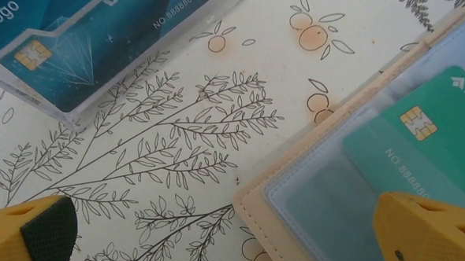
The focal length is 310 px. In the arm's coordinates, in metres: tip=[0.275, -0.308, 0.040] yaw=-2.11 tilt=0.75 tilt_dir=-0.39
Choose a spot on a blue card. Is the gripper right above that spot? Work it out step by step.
Blue card: at (87, 0)
Spot straight below the gripper: (235, 204)
Offset right in the picture ≈ -0.052 m
Offset up in the picture ≈ 0.076 m
Picture right, in the arm's axes = (cos(yaw), sin(yaw)) = (cos(-2.11), sin(-2.11)) = (-0.513, -0.858)
Picture up, in the arm's axes = (-sin(yaw), cos(yaw)) = (0.858, -0.513)
Move = offset right × picture right + offset up × picture up = -0.052 × (-0.513, -0.858) + 0.076 × (0.858, -0.513) = (0.092, 0.006) m
Goal = tip + move = (0.275, -0.308) + (0.092, 0.006) = (0.367, -0.302) m
Distance to move = √(0.092² + 0.006²) = 0.092 m
Lined up (within 0.02 m)? 0.092 ≥ 0.02, so no
